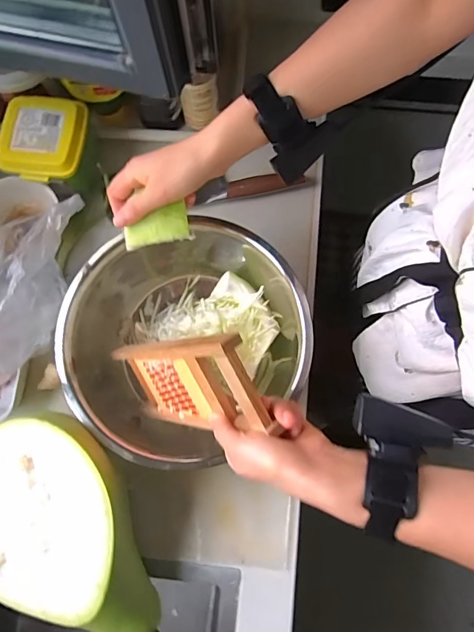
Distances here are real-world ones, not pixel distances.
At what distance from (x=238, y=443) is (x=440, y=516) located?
152mm

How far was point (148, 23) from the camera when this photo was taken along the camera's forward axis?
402 millimetres

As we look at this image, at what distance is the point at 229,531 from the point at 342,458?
0.313 m

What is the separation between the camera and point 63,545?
0.461 meters

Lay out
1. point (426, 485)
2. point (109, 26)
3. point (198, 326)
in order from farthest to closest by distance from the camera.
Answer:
point (198, 326)
point (109, 26)
point (426, 485)

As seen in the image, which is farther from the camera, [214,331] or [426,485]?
[214,331]

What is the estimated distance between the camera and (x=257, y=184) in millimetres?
636

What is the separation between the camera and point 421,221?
41.9cm

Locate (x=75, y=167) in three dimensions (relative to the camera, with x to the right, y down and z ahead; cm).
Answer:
(-21.9, -20.1, 57.3)

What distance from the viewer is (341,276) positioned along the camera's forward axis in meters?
1.589

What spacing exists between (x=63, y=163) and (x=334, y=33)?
377 millimetres

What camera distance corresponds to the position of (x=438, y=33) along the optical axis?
0.329m

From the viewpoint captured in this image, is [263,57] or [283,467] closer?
[283,467]

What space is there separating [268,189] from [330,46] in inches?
11.59

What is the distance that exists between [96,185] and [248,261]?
0.877ft

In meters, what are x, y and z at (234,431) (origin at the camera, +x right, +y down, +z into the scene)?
(-0.002, 0.099, 0.361)

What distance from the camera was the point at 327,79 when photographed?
36.3 cm

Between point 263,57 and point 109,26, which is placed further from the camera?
point 263,57

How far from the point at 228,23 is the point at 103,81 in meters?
0.280

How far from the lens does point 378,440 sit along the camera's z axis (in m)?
0.323

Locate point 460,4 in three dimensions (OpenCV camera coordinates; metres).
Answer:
(0.161, -0.225, 0.305)

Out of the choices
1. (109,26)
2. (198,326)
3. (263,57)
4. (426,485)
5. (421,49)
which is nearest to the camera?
(426,485)

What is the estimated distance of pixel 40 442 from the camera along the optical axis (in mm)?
449
